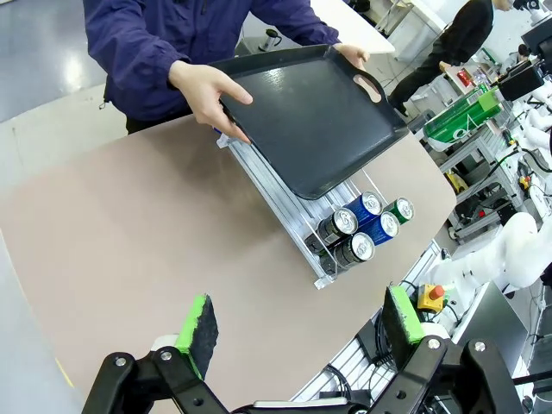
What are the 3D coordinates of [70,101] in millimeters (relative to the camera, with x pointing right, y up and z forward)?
(-1207, 645, 1480)

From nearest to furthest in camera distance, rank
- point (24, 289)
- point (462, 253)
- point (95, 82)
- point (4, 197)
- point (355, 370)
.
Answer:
1. point (24, 289)
2. point (4, 197)
3. point (355, 370)
4. point (95, 82)
5. point (462, 253)

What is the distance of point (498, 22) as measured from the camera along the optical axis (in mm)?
2468

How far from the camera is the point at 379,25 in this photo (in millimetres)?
3172

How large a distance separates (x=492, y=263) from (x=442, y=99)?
3.229 m

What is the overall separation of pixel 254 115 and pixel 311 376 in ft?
1.579

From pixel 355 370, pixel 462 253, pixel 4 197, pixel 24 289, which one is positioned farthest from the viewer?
pixel 462 253

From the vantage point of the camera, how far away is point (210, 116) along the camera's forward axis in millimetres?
446

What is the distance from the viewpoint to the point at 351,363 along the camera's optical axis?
72.8 centimetres

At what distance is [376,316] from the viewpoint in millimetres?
807

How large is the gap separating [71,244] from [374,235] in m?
0.552

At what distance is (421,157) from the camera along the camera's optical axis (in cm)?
99.4

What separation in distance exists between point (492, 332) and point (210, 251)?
106.2 cm

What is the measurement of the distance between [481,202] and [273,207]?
240.9 cm

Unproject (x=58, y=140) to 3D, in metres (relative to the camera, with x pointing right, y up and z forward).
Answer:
(-1.167, 0.381, 1.365)

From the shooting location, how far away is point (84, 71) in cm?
159.8

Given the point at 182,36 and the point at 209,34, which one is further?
the point at 209,34

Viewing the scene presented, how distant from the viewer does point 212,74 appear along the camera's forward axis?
16.94 inches

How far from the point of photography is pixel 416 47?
3.111 metres

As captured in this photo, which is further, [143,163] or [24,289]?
[143,163]

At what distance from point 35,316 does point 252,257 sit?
40.8 cm

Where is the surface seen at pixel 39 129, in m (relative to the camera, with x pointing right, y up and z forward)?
(-1.304, 0.448, 1.332)

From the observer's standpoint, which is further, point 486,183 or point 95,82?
point 486,183
